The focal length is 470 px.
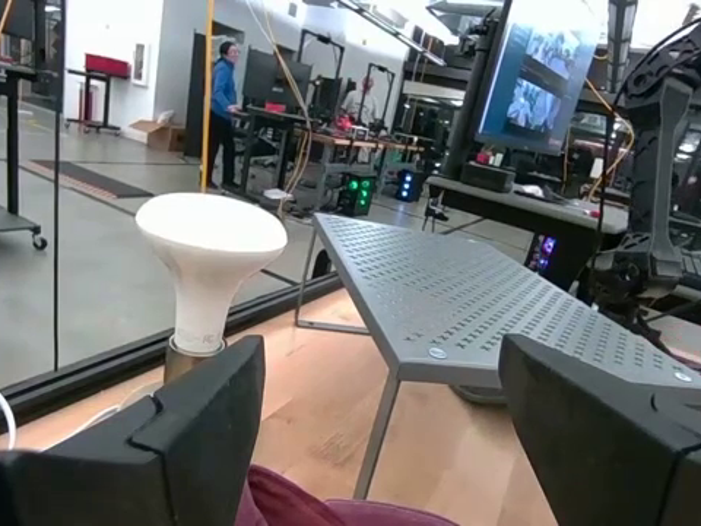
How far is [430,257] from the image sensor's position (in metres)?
0.47

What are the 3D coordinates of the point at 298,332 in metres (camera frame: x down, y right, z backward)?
(0.084, -0.063, -0.573)

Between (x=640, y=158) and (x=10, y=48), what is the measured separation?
2.82 metres

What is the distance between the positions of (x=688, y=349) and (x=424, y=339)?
0.78 metres

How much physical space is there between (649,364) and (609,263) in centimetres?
40.0

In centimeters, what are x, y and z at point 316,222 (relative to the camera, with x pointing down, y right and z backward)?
(-4.4, -3.8, -52.0)

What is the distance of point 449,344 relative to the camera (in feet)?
0.92

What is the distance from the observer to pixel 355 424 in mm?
421

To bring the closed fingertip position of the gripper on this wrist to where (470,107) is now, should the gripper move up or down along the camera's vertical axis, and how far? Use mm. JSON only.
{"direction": "up", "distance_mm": 396}

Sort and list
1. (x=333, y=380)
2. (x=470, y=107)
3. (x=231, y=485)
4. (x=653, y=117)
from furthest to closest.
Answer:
(x=470, y=107) > (x=653, y=117) > (x=333, y=380) > (x=231, y=485)

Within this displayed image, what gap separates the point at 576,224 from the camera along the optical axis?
1.03 metres

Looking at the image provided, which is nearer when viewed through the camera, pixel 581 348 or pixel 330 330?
pixel 581 348

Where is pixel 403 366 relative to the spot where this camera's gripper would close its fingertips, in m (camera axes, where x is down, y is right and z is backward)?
(0.033, 0.021, -0.137)

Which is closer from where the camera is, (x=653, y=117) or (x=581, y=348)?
(x=581, y=348)

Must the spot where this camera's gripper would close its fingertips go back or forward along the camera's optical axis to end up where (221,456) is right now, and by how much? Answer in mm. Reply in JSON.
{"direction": "back", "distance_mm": 32}

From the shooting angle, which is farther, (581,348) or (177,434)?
(581,348)

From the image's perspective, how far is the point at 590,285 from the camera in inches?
27.77

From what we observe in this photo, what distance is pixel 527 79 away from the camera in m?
1.25

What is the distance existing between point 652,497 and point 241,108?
16.416 ft

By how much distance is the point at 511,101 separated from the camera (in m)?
1.22

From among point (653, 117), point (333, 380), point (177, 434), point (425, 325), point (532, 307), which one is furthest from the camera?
point (653, 117)

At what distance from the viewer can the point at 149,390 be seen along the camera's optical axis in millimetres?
396

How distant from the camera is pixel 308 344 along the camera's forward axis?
55.0 cm

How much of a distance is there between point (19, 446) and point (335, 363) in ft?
0.96

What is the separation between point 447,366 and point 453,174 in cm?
105.7

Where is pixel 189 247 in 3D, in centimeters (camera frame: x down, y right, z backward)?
(-0.9, -9.5, -27.4)

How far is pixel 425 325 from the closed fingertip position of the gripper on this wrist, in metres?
0.20
